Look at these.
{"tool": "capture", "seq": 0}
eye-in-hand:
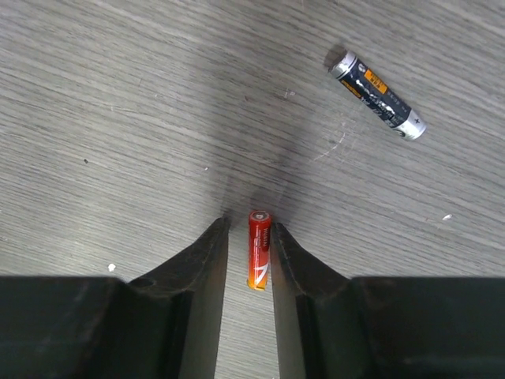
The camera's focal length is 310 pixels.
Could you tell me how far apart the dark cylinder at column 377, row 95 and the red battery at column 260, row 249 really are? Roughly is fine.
8 cm
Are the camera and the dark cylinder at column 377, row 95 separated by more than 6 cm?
yep
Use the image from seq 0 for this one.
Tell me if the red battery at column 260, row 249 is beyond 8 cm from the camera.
yep
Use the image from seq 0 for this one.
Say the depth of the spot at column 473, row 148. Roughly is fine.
13 cm
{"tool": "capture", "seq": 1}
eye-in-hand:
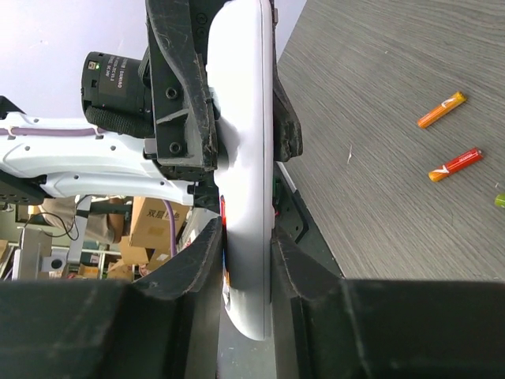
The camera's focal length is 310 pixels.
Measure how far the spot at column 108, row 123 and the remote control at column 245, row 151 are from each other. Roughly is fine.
18 cm
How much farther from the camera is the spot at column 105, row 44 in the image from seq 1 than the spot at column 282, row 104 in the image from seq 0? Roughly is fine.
45 cm
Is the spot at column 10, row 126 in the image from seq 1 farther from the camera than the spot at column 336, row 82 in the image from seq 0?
yep
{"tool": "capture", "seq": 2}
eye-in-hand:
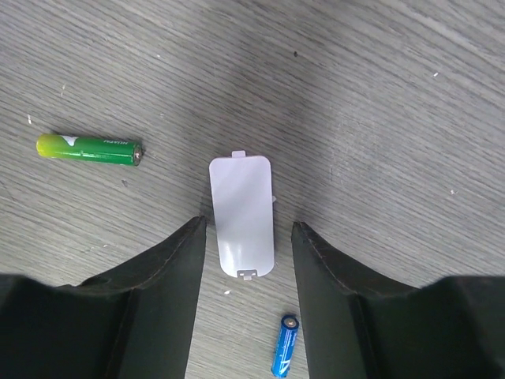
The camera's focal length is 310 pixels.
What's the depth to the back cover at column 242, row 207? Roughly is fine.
15 cm
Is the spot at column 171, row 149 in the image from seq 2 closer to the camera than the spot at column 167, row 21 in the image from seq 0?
nope
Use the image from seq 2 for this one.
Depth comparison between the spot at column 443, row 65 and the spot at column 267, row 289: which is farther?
the spot at column 267, row 289
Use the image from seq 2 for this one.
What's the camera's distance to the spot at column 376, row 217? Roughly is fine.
15 cm
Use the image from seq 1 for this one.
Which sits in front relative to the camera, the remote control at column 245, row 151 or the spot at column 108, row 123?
the remote control at column 245, row 151
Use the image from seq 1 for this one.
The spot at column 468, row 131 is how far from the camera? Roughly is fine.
26 cm
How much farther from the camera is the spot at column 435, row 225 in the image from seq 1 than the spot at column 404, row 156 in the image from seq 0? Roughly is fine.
14 cm
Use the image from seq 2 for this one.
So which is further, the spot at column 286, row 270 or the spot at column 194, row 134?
the spot at column 286, row 270
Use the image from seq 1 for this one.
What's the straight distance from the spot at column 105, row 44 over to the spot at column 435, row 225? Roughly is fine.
61 cm
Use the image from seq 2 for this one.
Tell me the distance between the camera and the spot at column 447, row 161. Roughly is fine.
13 cm
